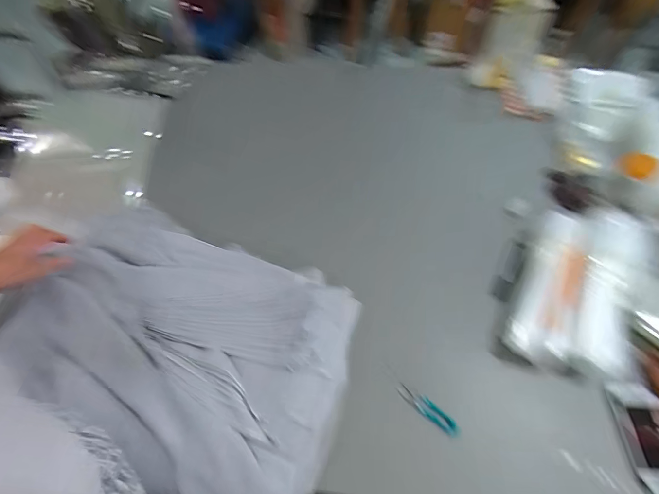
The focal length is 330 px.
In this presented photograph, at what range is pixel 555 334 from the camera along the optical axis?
0.54 meters

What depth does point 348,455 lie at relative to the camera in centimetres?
50.0

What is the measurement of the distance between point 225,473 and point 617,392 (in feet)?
1.99

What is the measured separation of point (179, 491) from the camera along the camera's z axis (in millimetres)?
440

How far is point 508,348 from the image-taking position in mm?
574

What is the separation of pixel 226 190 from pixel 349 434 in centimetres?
118.5

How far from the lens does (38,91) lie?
1096 millimetres

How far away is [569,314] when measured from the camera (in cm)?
54.3

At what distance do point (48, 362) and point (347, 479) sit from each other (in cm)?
49.6

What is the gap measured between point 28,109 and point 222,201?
27.32 inches

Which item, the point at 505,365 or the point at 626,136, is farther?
the point at 626,136

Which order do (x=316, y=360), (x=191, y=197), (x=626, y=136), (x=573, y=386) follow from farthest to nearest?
(x=191, y=197), (x=626, y=136), (x=573, y=386), (x=316, y=360)

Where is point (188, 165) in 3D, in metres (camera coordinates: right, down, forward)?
(-0.594, -0.345, 1.383)

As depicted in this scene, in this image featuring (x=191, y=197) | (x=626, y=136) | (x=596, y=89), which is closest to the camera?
(x=626, y=136)

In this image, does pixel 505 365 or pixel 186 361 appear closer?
pixel 186 361

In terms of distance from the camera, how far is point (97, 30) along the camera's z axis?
111.8 centimetres

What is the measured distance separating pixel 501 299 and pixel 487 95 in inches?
24.53

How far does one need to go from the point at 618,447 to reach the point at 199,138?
147.3 centimetres

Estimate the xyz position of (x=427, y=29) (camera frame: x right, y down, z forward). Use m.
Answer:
(0.552, -1.231, 1.855)

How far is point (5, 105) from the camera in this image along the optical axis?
1.06 m

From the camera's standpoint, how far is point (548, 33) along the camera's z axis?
1.86 m

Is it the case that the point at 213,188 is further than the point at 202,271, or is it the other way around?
the point at 213,188

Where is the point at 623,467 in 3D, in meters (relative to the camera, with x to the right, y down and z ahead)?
(0.426, 0.320, 0.475)
